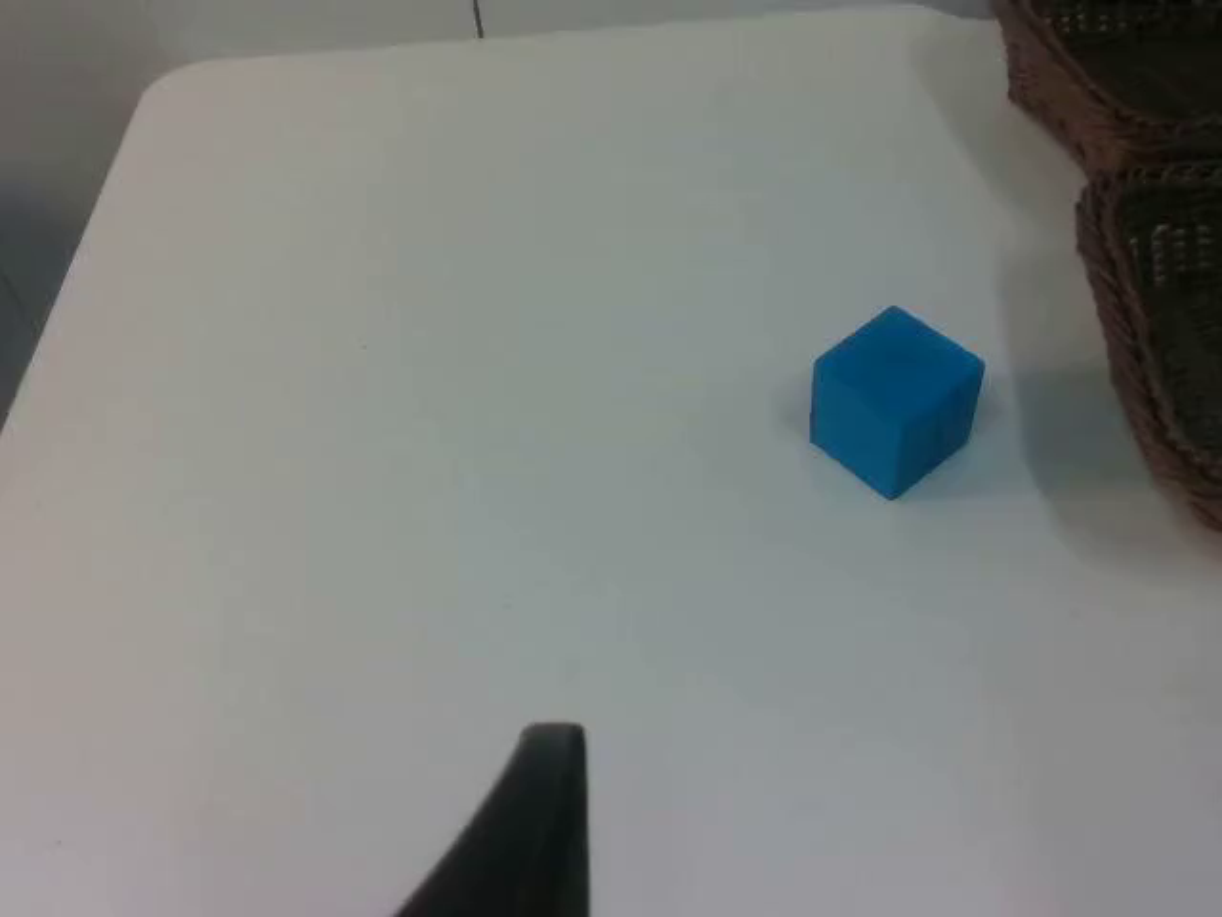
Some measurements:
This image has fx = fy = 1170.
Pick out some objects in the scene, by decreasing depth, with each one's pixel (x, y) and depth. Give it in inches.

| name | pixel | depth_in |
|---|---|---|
| brown wicker basket | [1119, 85] | 25.4 |
| brown wicker basket | [1150, 237] | 20.8 |
| blue cube | [896, 398] | 18.4 |

